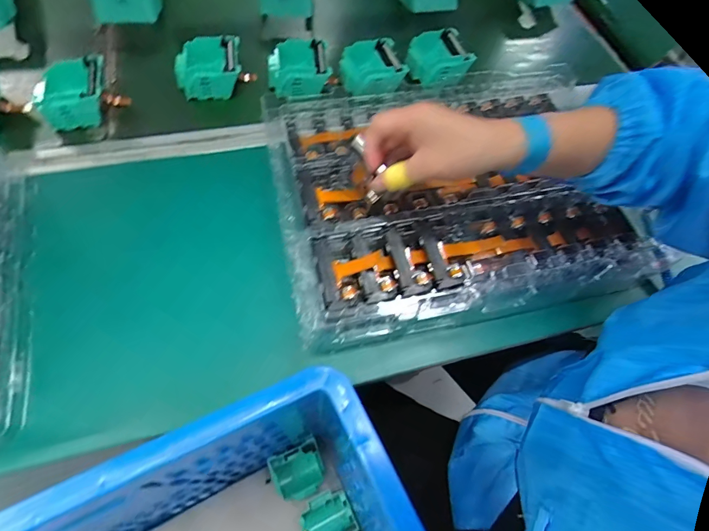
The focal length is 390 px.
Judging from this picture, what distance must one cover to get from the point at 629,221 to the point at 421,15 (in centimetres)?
50.3

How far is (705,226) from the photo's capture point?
0.32m

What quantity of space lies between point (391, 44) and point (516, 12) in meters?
0.48

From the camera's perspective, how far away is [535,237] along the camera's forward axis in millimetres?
413

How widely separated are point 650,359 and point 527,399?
23.8 centimetres

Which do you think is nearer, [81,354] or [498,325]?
[498,325]

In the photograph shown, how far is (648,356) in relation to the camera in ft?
0.79

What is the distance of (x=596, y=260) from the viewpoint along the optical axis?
39.0 centimetres

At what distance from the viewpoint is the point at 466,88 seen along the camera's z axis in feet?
1.55

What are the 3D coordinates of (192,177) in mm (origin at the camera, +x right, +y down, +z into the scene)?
(-199, -107, 474)

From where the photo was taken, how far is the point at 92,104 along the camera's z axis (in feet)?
1.49

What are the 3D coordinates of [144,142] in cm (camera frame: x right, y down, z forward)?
(-25.4, -15.0, 47.0)

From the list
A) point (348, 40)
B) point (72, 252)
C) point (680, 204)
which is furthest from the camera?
point (348, 40)

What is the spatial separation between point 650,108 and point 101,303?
60.3 cm

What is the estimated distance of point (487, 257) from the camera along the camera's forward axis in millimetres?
385

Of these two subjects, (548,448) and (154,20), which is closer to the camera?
(548,448)

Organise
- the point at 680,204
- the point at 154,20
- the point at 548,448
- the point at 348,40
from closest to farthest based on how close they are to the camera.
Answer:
the point at 548,448 < the point at 680,204 < the point at 154,20 < the point at 348,40

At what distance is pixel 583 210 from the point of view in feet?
1.37

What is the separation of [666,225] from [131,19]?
2.359 feet

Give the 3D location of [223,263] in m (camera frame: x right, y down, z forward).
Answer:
(-0.178, -0.003, 0.524)

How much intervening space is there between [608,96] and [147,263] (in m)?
0.53

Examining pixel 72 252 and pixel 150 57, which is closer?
pixel 72 252

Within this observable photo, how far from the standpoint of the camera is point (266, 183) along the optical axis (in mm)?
476
